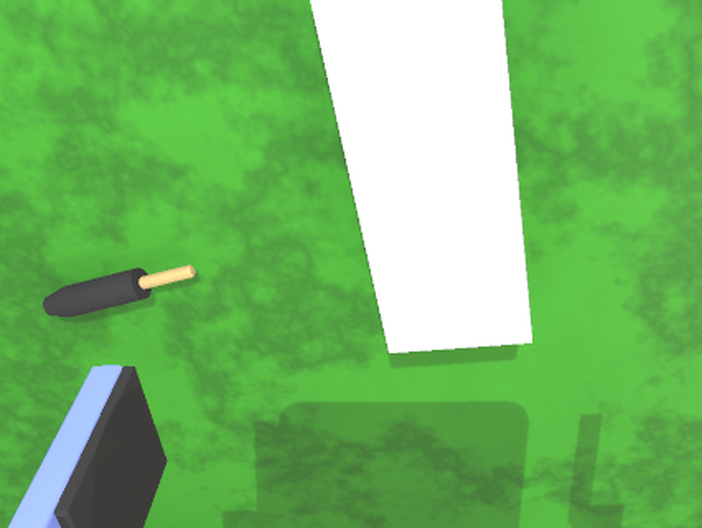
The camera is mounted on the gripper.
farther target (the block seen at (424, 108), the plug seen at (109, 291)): the plug
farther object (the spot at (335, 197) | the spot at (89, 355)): the spot at (89, 355)
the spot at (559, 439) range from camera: 10.6 inches
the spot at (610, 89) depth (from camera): 7.6 inches
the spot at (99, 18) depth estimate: 8.1 inches
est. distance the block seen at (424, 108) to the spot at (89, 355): 6.4 inches
